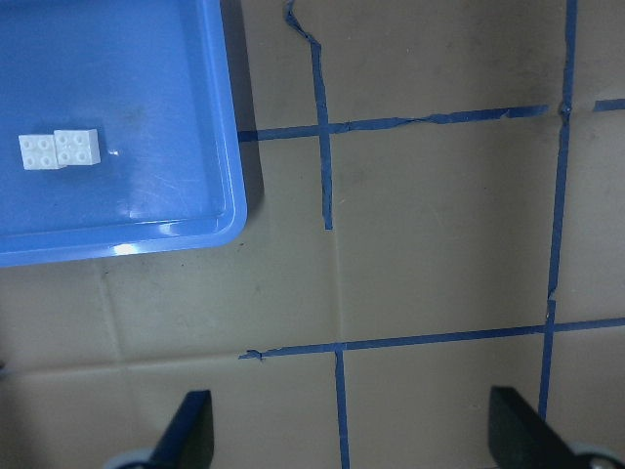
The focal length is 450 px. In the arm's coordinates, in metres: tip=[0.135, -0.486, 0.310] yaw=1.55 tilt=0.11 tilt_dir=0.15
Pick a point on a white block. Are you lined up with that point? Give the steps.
White block: pixel (76, 146)
Where the gripper would land: (320, 222)
Gap right in the image ≈ -0.226 m
Gap up in the image ≈ 0.083 m
Image right, in the arm's axes = (cos(yaw), sin(yaw)) = (cos(1.55), sin(1.55)) = (0.021, 1.000)
Image up, in the arm's axes = (-sin(yaw), cos(yaw)) = (-1.000, 0.021)
Move = gap right × image right + gap up × image up = -0.226 × (0.021, 1.000) + 0.083 × (-1.000, 0.021) = (-0.088, -0.224) m
Goal = tip + move = (0.135, -0.486) + (-0.088, -0.224) = (0.047, -0.710) m
Length of the move = √((-0.088)² + (-0.224)²) = 0.241 m
Lined up (within 0.02 m)? 0.241 ≥ 0.02, so no
